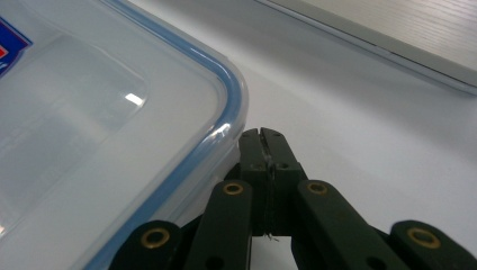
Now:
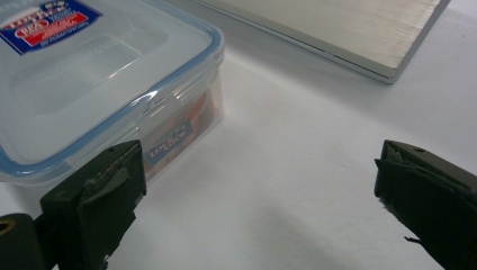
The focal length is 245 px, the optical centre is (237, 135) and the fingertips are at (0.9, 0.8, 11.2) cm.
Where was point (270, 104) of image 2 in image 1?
[305, 136]
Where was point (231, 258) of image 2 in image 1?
out of view
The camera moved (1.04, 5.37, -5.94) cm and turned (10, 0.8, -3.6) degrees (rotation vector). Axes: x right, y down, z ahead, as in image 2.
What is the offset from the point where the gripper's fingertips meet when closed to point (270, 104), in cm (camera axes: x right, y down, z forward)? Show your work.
Same point in image 1: (305, 136)
Lens distortion: small
Corrected for the turn = (305, 136) rotated by (-10, -0.8, 3.6) degrees = (301, 183)
Disparity in y = 183 - 104 = 79 px
Pixels from centre = 183 - 135 = 48 px
Depth = (focal length * move down - pixels from centre * move ahead) / disparity = (245 * 5.37 - 48 * (-5.94)) / 79 = (1315.65 - (-285.12)) / 79 = 1600.77 / 79 = 20.3 cm
Right of the camera = (x - centre x) * depth / focal length = (270 - 237) * 20.3 / 245 = 2.7 cm
Down from the camera = (y - centre y) * depth / focal length = (104 - 135) * 20.3 / 245 = -2.6 cm
Offset = (right, down, depth) - fingertips = (2.7, -2.6, 20.3) - (0.9, 0.8, 11.2) = (1.8, -3.4, 9.1) cm
Is that point where the fingertips would close? no
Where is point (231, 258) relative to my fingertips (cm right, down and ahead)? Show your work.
Same point in image 1: out of view, so can't triangulate
Estimated depth ≈ 13.6 cm
Right of the camera = (x - centre x) * depth / focal length = (231 - 237) * 13.6 / 245 = -0.3 cm
Down from the camera = (y - centre y) * depth / focal length = (258 - 135) * 13.6 / 245 = 6.8 cm
Offset = (right, down, depth) - fingertips = (-0.3, 6.8, 13.6) - (0.9, 0.8, 11.2) = (-1.2, 6.0, 2.4) cm
Is that point where the fingertips would close? no
